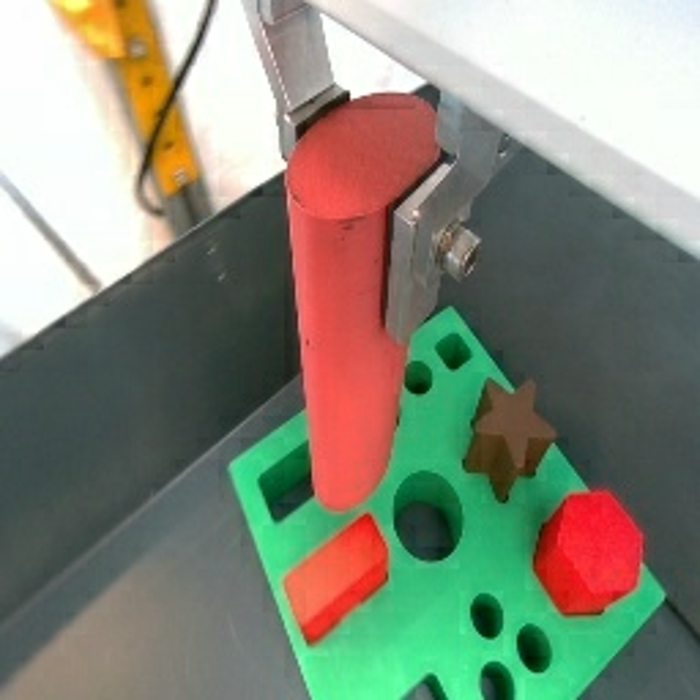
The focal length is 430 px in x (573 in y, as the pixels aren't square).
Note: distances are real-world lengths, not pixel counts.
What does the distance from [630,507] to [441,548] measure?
6.00 inches

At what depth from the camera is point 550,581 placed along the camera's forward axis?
11.07 inches

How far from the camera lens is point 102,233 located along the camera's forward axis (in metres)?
0.35

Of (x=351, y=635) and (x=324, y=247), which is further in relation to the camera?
(x=351, y=635)

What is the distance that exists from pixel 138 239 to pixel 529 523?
370mm

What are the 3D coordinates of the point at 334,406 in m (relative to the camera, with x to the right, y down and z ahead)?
(-0.003, 0.016, 0.164)

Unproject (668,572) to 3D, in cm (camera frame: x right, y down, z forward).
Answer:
(25.0, 12.8, 32.3)

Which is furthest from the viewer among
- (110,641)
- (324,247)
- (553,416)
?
(553,416)

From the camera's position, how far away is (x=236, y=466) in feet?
1.13

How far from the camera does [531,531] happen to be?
310 mm

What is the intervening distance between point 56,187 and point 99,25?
0.10 meters

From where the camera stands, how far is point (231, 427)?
411 mm

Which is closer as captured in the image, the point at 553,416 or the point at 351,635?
the point at 351,635

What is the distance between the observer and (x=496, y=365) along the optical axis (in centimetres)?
41.1

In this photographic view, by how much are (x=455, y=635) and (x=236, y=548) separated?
18.5 cm

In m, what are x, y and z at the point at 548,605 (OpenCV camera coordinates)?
(0.140, 0.131, 0.288)

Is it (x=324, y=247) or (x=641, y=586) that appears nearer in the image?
(x=324, y=247)

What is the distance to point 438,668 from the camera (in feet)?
0.90

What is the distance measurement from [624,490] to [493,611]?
139 millimetres

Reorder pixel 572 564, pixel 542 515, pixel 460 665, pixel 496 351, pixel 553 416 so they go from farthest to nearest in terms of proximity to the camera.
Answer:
pixel 496 351, pixel 553 416, pixel 542 515, pixel 460 665, pixel 572 564

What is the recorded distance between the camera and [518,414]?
0.30 meters

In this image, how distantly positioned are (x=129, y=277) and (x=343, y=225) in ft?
0.83

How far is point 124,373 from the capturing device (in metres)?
0.33
